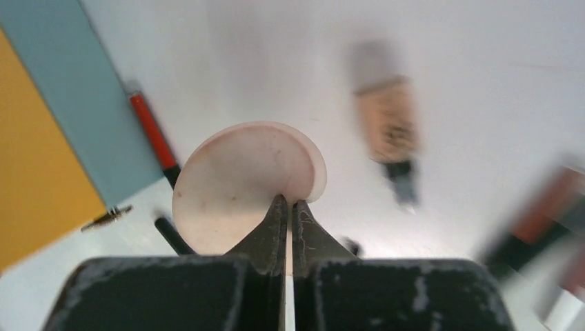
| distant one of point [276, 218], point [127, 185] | point [127, 185] |
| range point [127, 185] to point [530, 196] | 0.30 m |
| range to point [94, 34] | 0.23 m |
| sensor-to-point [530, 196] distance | 0.23 m |
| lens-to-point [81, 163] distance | 0.18 m |
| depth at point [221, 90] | 0.23 m |
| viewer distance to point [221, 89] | 0.23 m |
